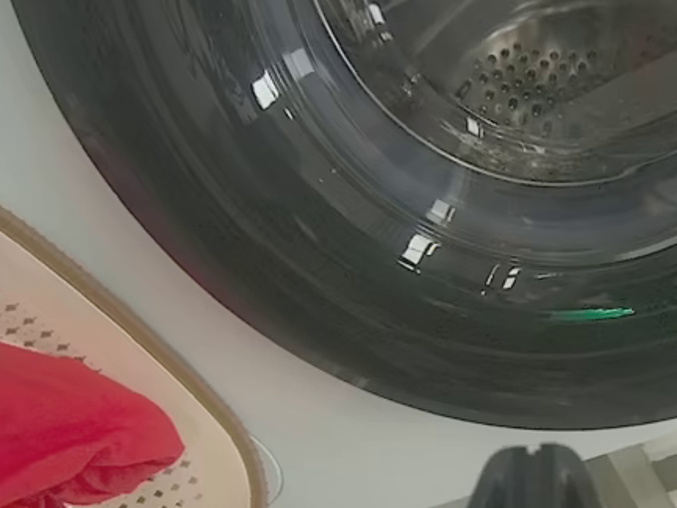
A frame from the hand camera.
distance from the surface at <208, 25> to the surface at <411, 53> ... 111 mm
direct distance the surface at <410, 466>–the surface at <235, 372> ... 144 mm
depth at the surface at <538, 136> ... 455 mm
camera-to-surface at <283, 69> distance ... 455 mm
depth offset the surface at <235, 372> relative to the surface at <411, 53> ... 95 mm
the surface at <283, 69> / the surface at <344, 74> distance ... 36 mm
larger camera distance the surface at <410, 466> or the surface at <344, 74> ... the surface at <410, 466>
